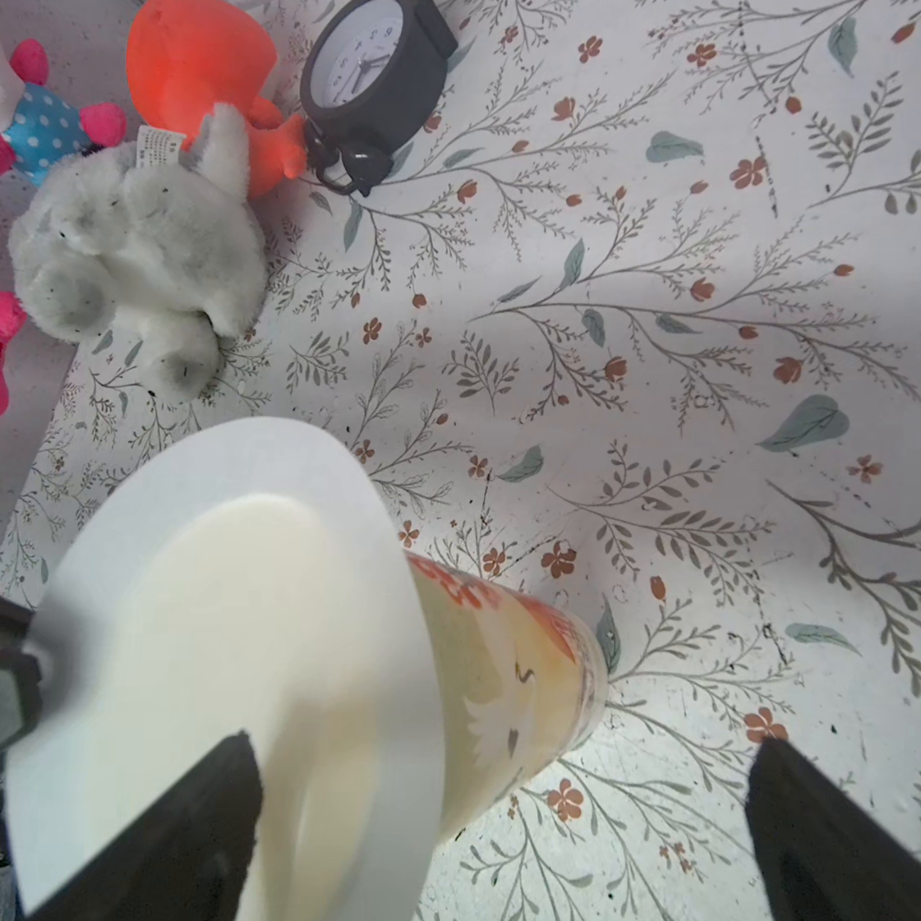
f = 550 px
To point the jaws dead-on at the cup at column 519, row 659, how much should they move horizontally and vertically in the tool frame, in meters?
It's 0.003m right and 0.030m down in the gripper's frame.

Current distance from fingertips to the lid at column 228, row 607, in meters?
Around 0.073m, I'd say.

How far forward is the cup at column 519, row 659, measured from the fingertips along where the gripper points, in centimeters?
The cup at column 519, row 659: 5.5cm.

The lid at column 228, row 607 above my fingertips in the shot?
Yes.

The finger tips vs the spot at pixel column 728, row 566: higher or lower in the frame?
In the frame, the finger tips appear lower than the spot at pixel column 728, row 566.

